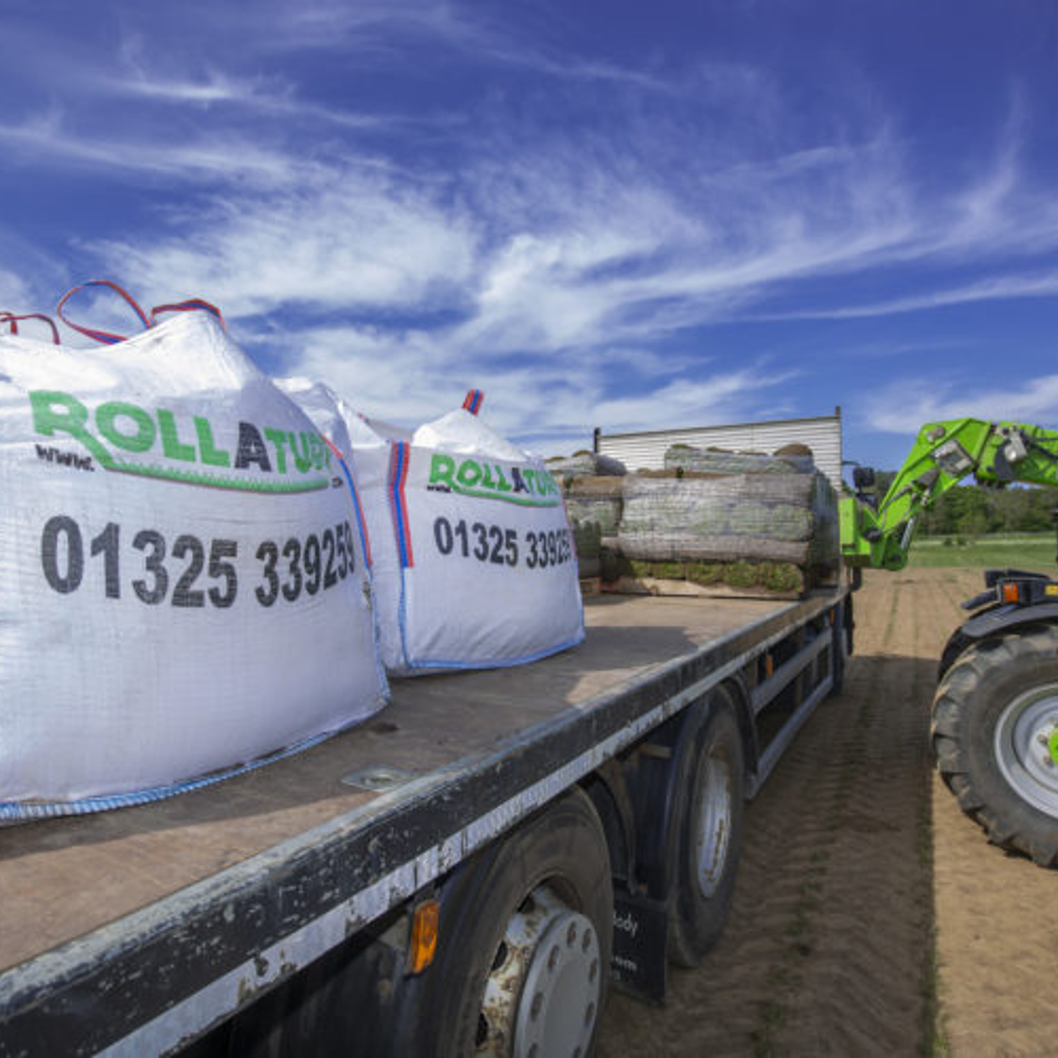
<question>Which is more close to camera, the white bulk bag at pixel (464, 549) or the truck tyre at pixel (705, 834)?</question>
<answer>the white bulk bag</answer>
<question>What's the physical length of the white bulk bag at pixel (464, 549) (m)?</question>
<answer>0.95 m</answer>
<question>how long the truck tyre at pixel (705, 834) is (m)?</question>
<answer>0.96 m</answer>
